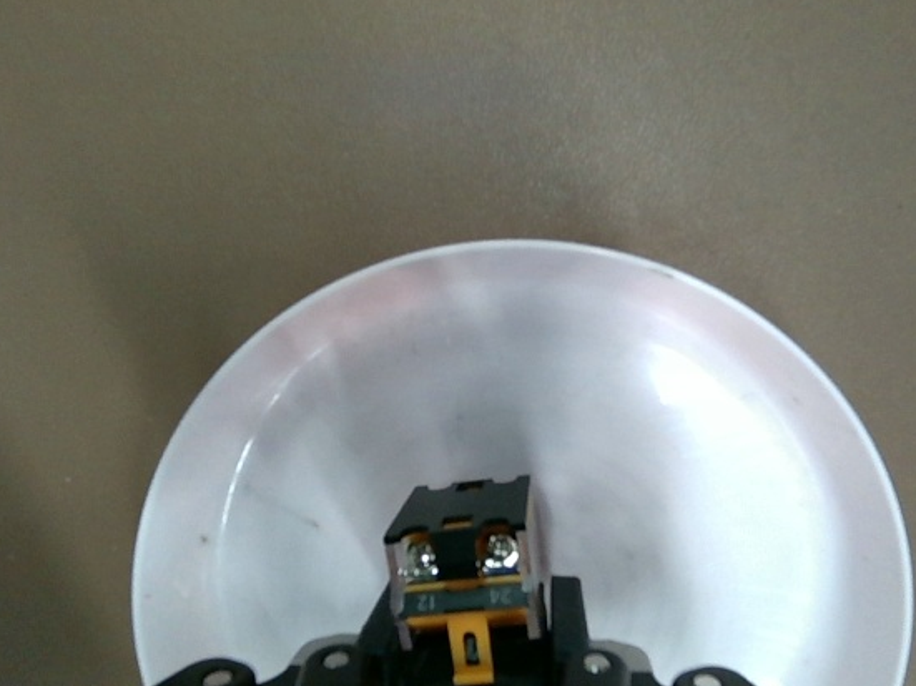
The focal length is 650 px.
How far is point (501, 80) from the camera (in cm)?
14.7
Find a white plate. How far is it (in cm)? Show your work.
Location: (714, 482)
Opposite edges: (169, 442), (901, 524)
Span in the image = √((901 - 169)² + (524 - 442)²) = 737 px
Real span ≈ 17.0 cm
Distance from the camera = focal length × real span / span in the image = 650 × 17.0 / 737 = 15.0 cm
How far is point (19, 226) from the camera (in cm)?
15.4
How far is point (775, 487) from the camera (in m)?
0.157
